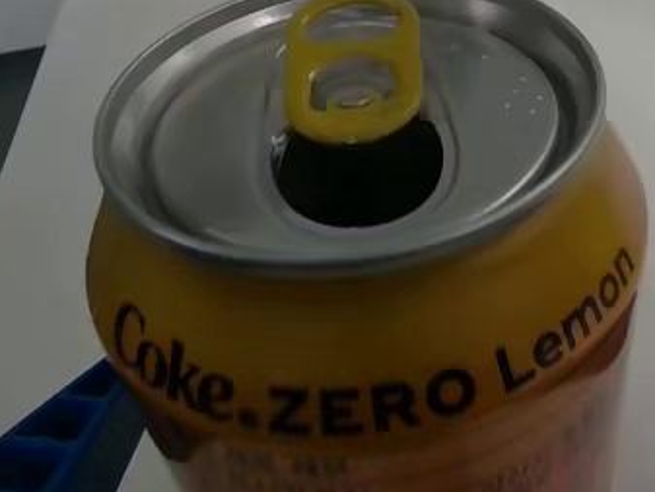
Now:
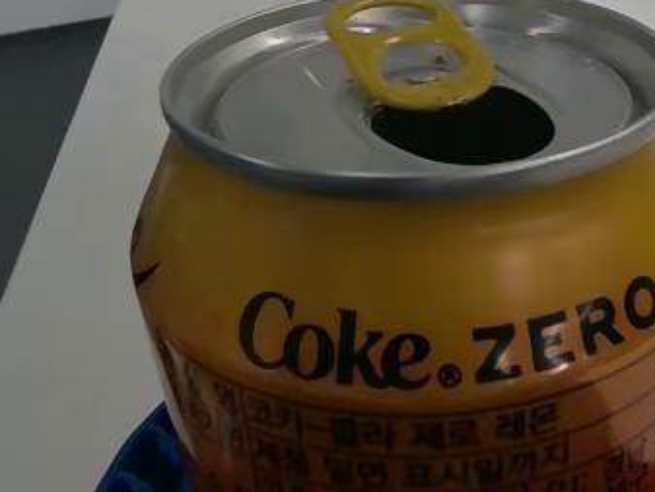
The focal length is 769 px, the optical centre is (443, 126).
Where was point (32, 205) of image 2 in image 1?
out of view
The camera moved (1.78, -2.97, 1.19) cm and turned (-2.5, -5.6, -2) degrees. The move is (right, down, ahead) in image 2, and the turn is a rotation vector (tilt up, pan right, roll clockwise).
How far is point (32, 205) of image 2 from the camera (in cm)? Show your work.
Same point in image 1: out of view, so can't triangulate
Depth ≈ 152.0 cm
